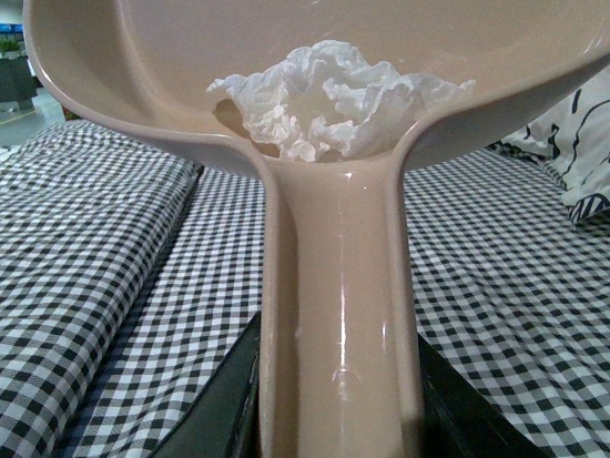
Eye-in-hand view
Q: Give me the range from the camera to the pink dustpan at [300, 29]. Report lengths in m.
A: 0.181 m
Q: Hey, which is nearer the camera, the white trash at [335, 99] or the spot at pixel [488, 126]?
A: The spot at pixel [488, 126]
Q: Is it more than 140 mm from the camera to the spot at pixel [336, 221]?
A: No
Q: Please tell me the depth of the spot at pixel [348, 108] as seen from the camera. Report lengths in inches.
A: 5.5 in
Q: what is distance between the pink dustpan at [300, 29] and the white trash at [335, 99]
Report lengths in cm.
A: 5.7 cm
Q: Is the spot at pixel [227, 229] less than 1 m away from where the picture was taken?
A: Yes
